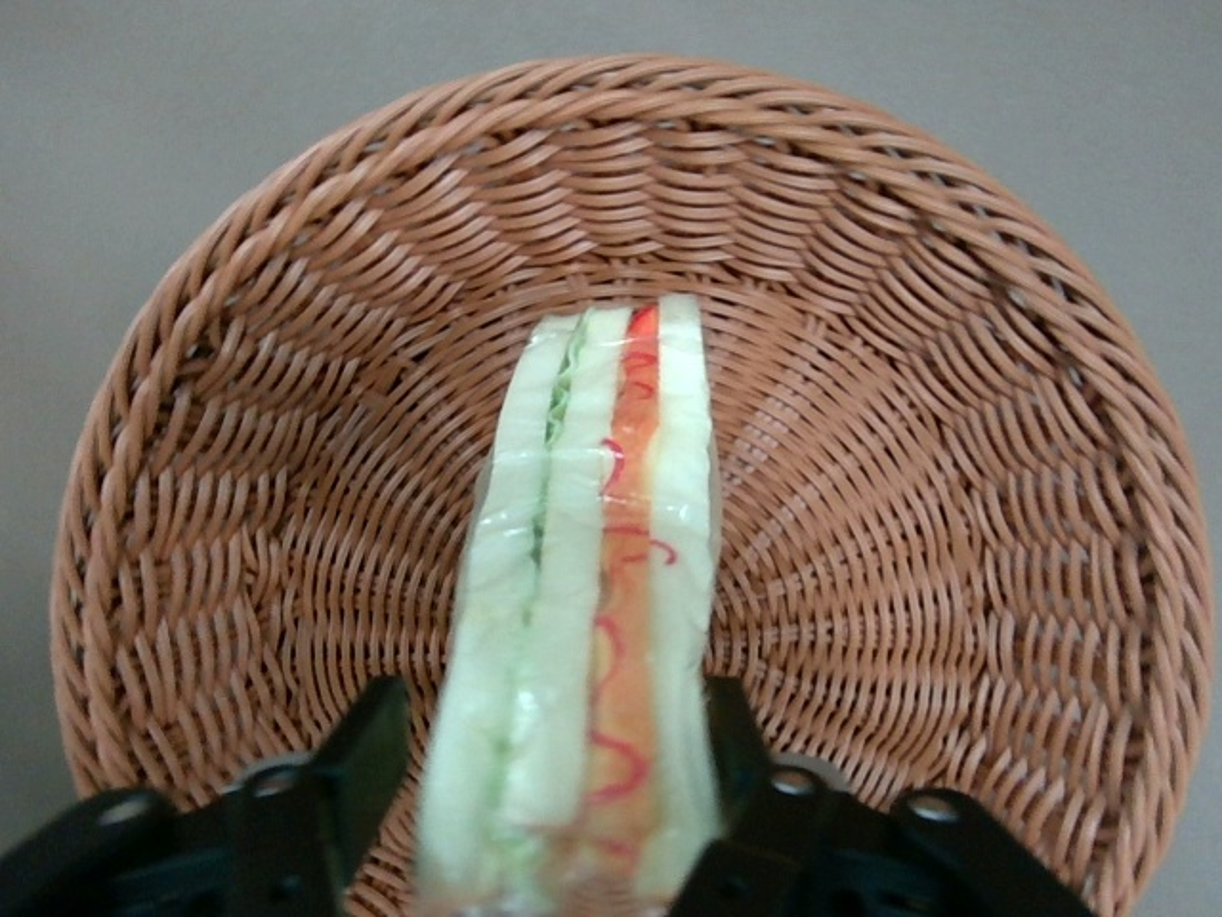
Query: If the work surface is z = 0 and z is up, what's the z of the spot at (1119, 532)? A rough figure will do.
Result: 5 centimetres.
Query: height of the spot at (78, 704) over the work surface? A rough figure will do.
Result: 6 centimetres.
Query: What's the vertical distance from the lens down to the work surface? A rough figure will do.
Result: 23 centimetres.
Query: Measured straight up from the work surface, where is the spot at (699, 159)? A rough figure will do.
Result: 5 centimetres.
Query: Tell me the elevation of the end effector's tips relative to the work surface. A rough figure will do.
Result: 8 centimetres.
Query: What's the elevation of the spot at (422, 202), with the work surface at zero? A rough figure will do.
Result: 4 centimetres.
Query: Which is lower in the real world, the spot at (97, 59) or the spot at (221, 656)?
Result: The spot at (97, 59).
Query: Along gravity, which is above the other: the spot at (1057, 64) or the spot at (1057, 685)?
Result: The spot at (1057, 685).
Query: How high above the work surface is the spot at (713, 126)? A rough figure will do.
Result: 5 centimetres.
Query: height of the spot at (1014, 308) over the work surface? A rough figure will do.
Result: 5 centimetres.
